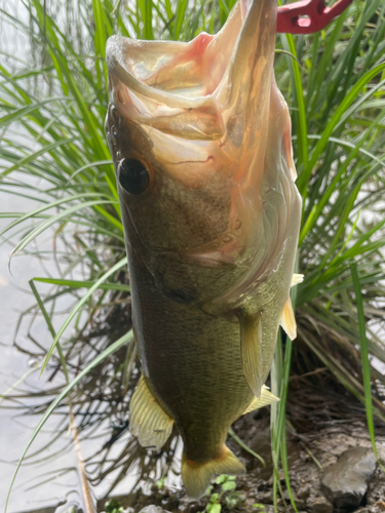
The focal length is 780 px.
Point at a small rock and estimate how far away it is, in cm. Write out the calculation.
Location: (349, 477)
Edge pixels: (334, 504), (367, 448)
Apparent size = √((367 − 334)² + (504 − 448)²) = 65 px
Real size ≈ 9.0 cm
Distance = focal length × real size ÷ apparent size = 780 × 9.0 ÷ 65 = 108.0 cm
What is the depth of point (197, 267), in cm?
72.8
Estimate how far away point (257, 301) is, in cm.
74.9
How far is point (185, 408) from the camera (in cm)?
82.8
